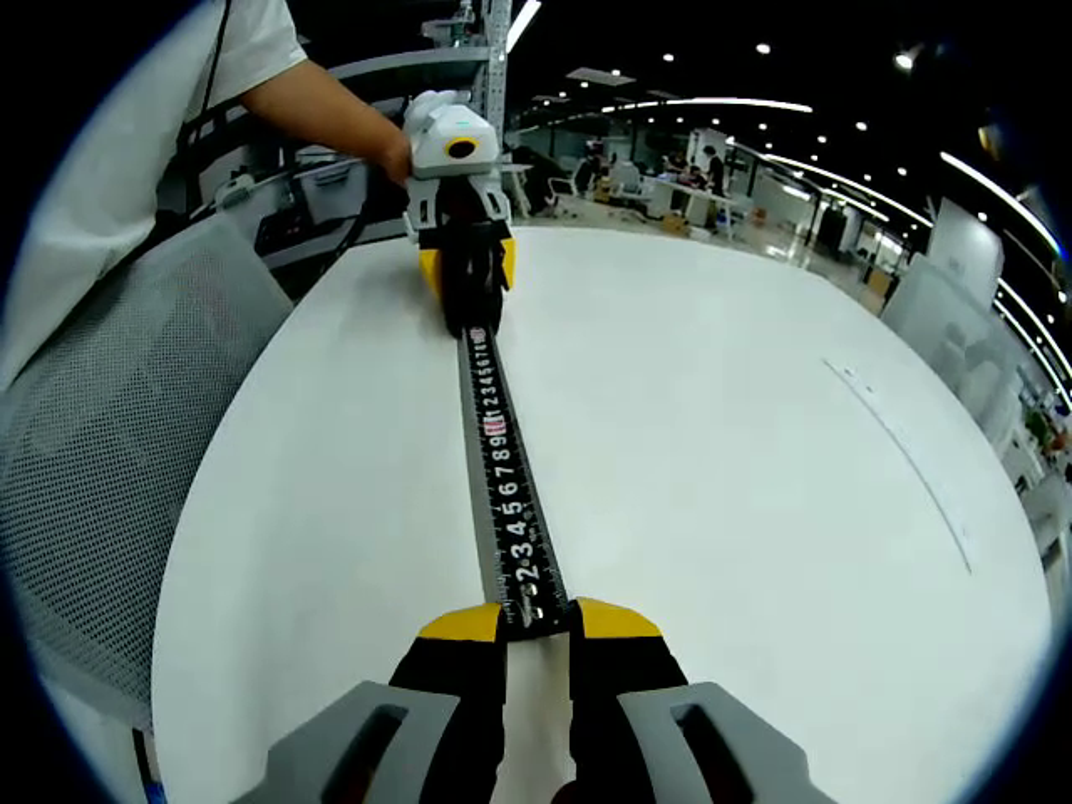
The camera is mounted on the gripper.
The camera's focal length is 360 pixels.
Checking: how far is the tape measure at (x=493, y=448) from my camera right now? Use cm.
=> 18.4 cm
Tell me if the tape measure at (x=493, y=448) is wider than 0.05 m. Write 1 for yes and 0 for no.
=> 0
